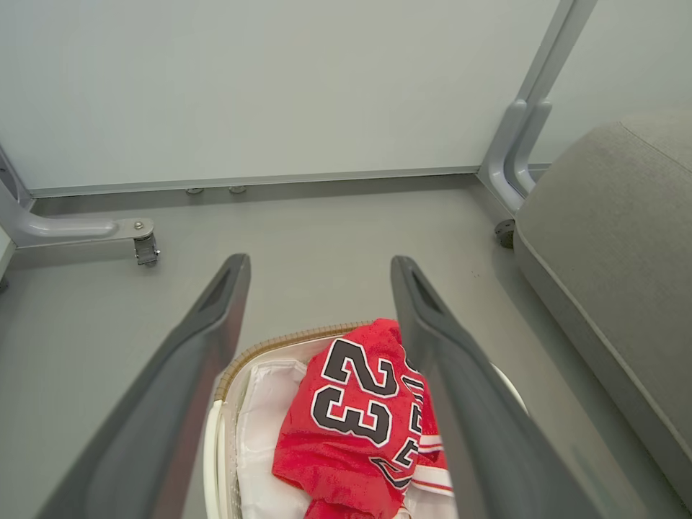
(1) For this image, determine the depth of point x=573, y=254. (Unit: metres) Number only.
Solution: 0.539
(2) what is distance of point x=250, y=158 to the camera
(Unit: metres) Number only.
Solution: 0.657
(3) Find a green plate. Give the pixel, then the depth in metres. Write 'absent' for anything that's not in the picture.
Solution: absent
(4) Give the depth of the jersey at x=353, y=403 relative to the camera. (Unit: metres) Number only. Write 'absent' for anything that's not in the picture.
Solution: 0.371
